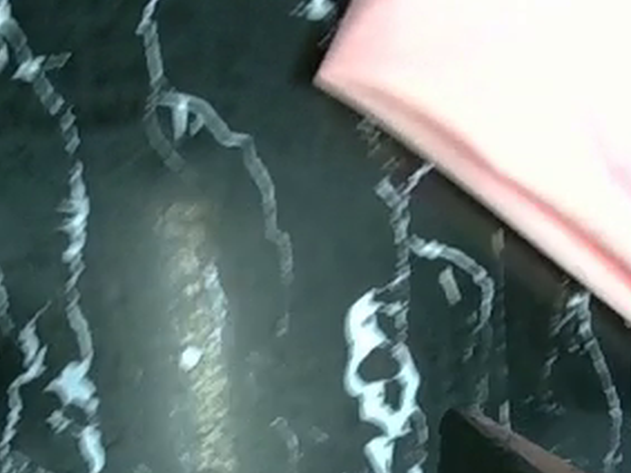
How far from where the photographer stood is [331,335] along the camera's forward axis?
0.237m

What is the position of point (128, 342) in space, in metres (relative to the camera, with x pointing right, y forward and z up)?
(-0.044, 0.198, -0.025)

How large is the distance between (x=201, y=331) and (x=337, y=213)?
0.170 feet

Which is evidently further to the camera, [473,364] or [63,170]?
[473,364]

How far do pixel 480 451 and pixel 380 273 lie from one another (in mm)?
115

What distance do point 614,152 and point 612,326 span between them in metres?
0.064

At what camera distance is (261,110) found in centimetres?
22.2

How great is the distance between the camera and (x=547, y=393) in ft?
0.970

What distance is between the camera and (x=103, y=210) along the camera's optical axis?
0.195 metres

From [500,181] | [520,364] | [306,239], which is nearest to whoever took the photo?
[306,239]

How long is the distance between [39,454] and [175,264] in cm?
5.4

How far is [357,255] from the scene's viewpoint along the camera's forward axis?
24.3 centimetres

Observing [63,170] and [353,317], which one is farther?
[353,317]

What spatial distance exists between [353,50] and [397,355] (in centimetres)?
8.6

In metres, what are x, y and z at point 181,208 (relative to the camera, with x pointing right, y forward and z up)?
(-0.032, 0.207, 0.007)

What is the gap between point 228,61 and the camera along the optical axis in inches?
8.49

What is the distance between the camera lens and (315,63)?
0.762 ft

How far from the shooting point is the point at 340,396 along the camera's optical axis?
0.239m

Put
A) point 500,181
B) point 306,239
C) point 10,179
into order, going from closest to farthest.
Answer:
point 10,179, point 306,239, point 500,181

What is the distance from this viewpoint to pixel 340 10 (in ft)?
0.779

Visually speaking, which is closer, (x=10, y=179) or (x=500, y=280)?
(x=10, y=179)

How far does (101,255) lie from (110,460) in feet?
0.157

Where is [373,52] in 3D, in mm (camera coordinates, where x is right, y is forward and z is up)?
(14, 231, 47)
